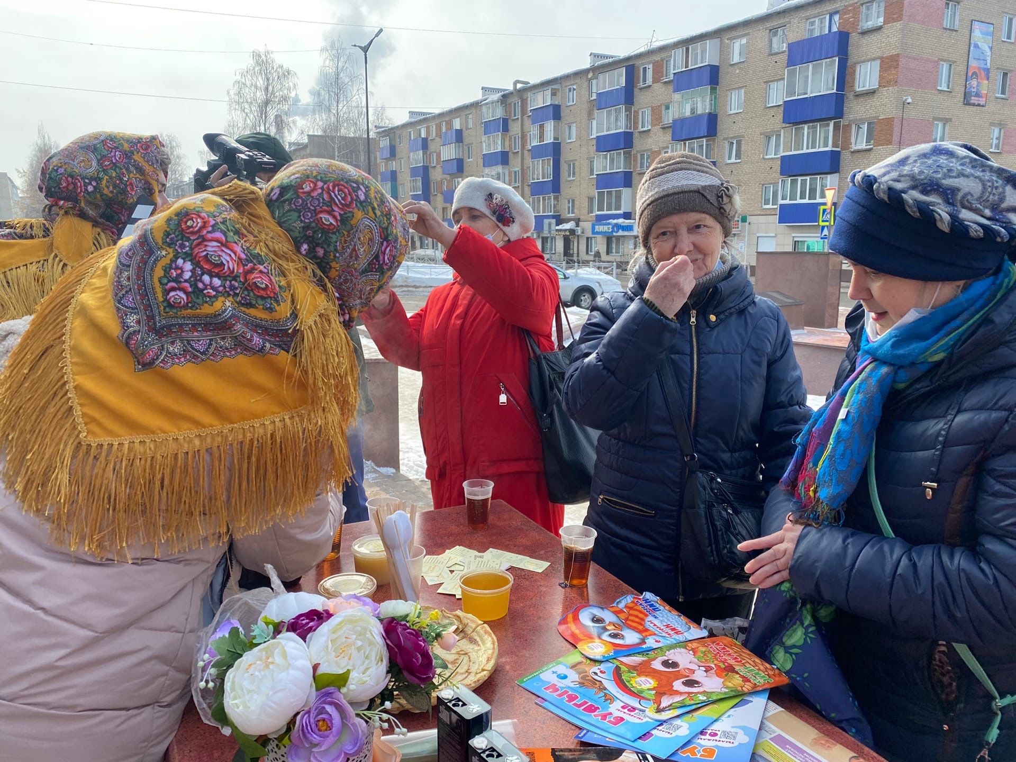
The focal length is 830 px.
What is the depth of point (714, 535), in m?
1.868
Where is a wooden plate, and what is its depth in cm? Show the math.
Pixel: (464, 654)
Opposite edges: (393, 713), (486, 625)
Apparent size = √((486 − 393)² + (713 − 625)²) = 128 px
Real size ≈ 22.7 cm
Depth = focal length × real size ÷ apparent size = 830 × 22.7 ÷ 128 = 147.2 cm
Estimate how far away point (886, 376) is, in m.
1.496
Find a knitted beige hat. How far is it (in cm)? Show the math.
Pixel: (683, 192)
Opposite edges: (636, 197), (736, 187)
Apparent size = √((736 − 636)² + (197 − 187)²) = 100 px
Real size ≈ 24.4 cm
Depth = focal length × real size ÷ apparent size = 830 × 24.4 ÷ 100 = 202.5 cm
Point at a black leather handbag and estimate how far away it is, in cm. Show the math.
Pixel: (710, 506)
Opposite edges: (668, 360), (736, 587)
Apparent size = √((736 − 668)² + (587 − 360)²) = 237 px
Real size ≈ 54.3 cm
Depth = focal length × real size ÷ apparent size = 830 × 54.3 ÷ 237 = 190.2 cm
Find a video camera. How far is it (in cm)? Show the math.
Pixel: (232, 161)
Opposite edges: (195, 170), (278, 162)
Apparent size = √((278 − 195)² + (170 − 162)²) = 83 px
Real size ≈ 24.8 cm
Depth = focal length × real size ÷ apparent size = 830 × 24.8 ÷ 83 = 248.0 cm
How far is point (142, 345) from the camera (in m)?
1.218
